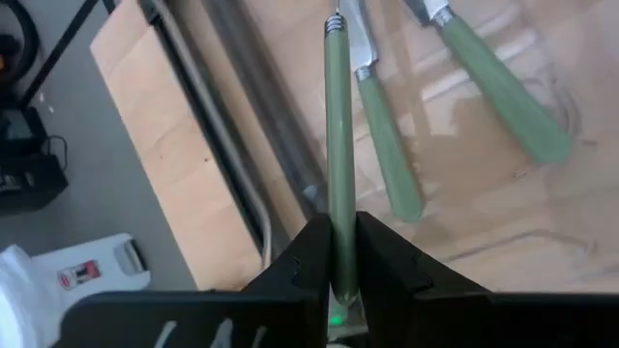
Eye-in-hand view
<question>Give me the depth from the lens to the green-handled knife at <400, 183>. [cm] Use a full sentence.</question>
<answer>In camera coordinates, the green-handled knife at <400, 183> has a depth of 21.1 cm.</answer>
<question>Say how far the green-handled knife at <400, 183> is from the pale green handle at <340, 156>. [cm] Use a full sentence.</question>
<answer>A string stretched from the green-handled knife at <400, 183> to the pale green handle at <340, 156> would measure 11.9 cm.</answer>
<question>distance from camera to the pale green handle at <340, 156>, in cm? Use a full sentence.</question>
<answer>In camera coordinates, the pale green handle at <340, 156> has a depth of 10.4 cm.</answer>
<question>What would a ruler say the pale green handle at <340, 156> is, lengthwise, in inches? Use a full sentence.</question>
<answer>Tip to tip, the pale green handle at <340, 156> measures about 3.7 in.</answer>
